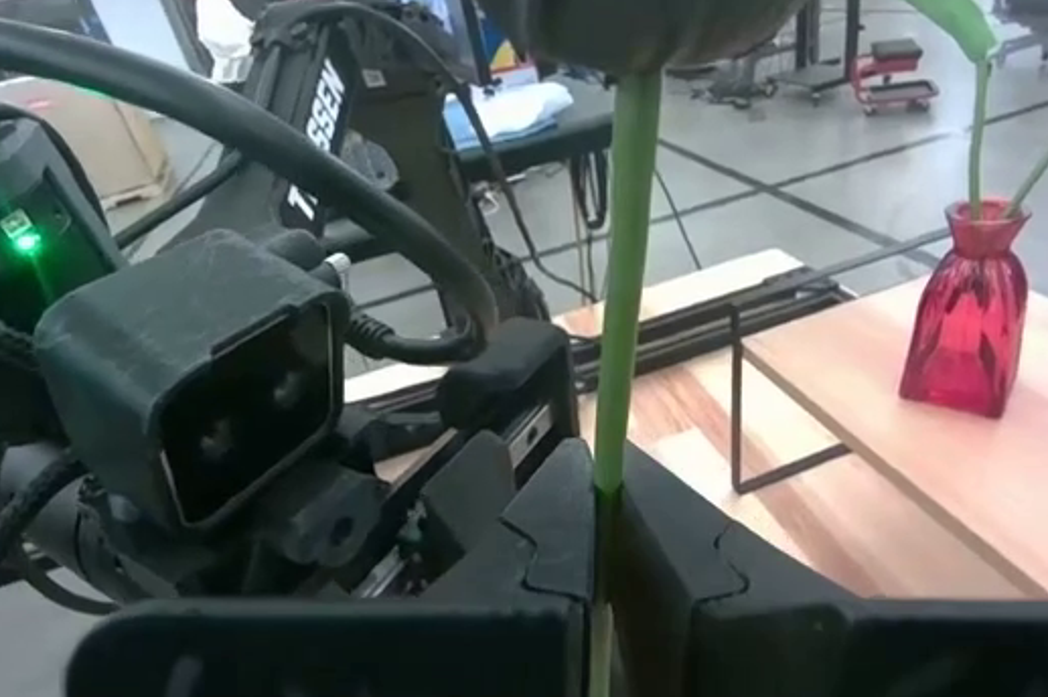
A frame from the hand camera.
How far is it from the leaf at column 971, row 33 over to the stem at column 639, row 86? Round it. roughly 34 centimeters
